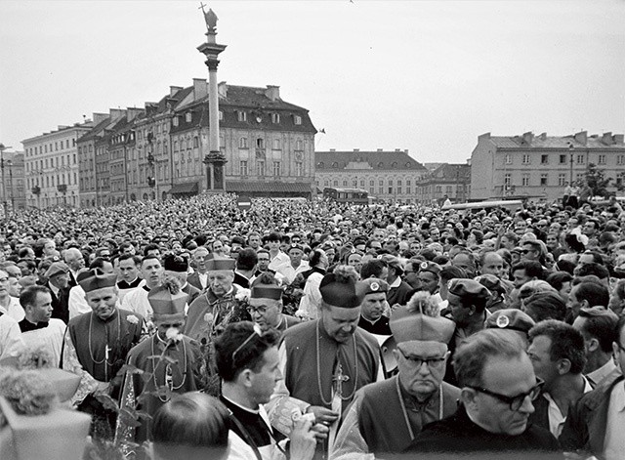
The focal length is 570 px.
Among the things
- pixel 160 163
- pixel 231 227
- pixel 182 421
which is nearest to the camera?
pixel 182 421

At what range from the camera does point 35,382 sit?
217 centimetres

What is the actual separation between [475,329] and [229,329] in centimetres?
200

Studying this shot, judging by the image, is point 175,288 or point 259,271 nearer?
point 175,288

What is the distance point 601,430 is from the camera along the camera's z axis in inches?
106

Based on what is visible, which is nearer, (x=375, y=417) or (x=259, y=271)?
(x=375, y=417)

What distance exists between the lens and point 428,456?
239 cm

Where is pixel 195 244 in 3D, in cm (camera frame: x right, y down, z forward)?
(-246, 31, 1209)

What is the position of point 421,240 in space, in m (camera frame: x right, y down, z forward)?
(2.42, 0.24, 12.71)

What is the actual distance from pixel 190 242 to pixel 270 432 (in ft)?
30.7

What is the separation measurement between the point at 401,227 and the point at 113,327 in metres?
13.5

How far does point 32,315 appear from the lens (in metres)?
5.61

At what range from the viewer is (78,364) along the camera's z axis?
16.2 ft

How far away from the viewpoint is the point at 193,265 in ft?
30.2

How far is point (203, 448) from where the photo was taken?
2.21 metres

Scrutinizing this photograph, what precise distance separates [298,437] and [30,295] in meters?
3.84

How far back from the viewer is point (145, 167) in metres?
72.2

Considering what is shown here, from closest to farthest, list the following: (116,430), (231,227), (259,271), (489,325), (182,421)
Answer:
(182,421) < (116,430) < (489,325) < (259,271) < (231,227)

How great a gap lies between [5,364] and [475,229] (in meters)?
13.3

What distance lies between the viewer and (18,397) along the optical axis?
2.13m

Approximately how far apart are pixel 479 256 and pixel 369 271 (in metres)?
3.10

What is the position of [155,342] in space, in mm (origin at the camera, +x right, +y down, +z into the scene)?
(-1216, 872, 4445)

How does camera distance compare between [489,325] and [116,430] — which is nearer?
[116,430]
